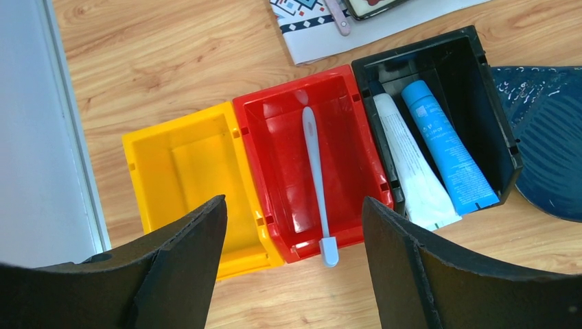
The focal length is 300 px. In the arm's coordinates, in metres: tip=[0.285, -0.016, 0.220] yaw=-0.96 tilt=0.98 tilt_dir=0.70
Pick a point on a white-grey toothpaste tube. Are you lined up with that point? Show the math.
White-grey toothpaste tube: pixel (412, 165)
Where the gripper would land if it went straight down: (314, 196)
Error right in the picture ≈ 0.102 m
Error up in the picture ≈ 0.034 m
Picture right, in the arm's axes = (cos(yaw), sin(yaw)) = (cos(-0.96), sin(-0.96)) = (0.574, -0.819)
Picture up, in the arm's axes = (-sin(yaw), cos(yaw)) = (0.819, 0.574)
Move = error right × picture right + error up × picture up = 0.102 × (0.574, -0.819) + 0.034 × (0.819, 0.574) = (0.086, -0.064) m
Target = tip + move = (0.285, -0.016) + (0.086, -0.064) = (0.371, -0.080) m
Distance to move = √(0.086² + (-0.064)²) = 0.107 m
Lined up (within 0.02 m)? 0.107 ≥ 0.02, so no
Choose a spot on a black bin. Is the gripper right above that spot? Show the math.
Black bin: pixel (480, 90)
Where the gripper would land if it went straight down: (314, 196)
Error right in the picture ≈ 0.161 m
Error up in the picture ≈ 0.105 m
Picture right, in the arm's axes = (cos(yaw), sin(yaw)) = (cos(-0.96), sin(-0.96)) = (0.574, -0.819)
Picture up, in the arm's axes = (-sin(yaw), cos(yaw)) = (0.819, 0.574)
Move = error right × picture right + error up × picture up = 0.161 × (0.574, -0.819) + 0.105 × (0.819, 0.574) = (0.178, -0.072) m
Target = tip + move = (0.285, -0.016) + (0.178, -0.072) = (0.463, -0.088) m
Distance to move = √(0.178² + (-0.072)²) = 0.192 m
Lined up (within 0.02 m)? 0.192 ≥ 0.02, so no
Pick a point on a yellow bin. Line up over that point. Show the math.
Yellow bin: pixel (185, 157)
Where the gripper would land if it went straight down: (314, 196)
Error right in the picture ≈ -0.161 m
Error up in the picture ≈ 0.046 m
Picture right, in the arm's axes = (cos(yaw), sin(yaw)) = (cos(-0.96), sin(-0.96)) = (0.574, -0.819)
Picture up, in the arm's axes = (-sin(yaw), cos(yaw)) = (0.819, 0.574)
Move = error right × picture right + error up × picture up = -0.161 × (0.574, -0.819) + 0.046 × (0.819, 0.574) = (-0.055, 0.158) m
Target = tip + move = (0.285, -0.016) + (-0.055, 0.158) = (0.230, 0.142) m
Distance to move = √((-0.055)² + 0.158²) = 0.167 m
Lined up before moving (within 0.02 m)? 0.167 ≥ 0.02, so no
